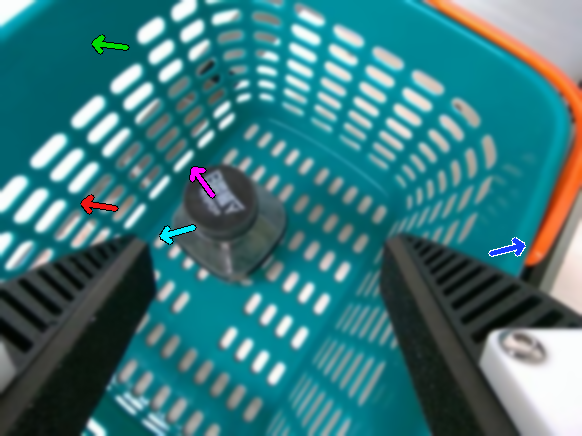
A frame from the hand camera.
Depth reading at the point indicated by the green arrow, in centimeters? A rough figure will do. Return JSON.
{"value_cm": 20}

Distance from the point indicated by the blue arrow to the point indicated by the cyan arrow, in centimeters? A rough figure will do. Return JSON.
{"value_cm": 30}

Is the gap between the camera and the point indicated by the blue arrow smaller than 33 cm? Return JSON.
{"value": true}

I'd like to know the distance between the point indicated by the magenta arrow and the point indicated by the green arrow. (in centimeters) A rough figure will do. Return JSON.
{"value_cm": 16}

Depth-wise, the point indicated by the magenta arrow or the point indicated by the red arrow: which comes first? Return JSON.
{"value": "point indicated by the red arrow"}

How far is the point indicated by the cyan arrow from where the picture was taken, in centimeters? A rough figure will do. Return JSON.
{"value_cm": 35}

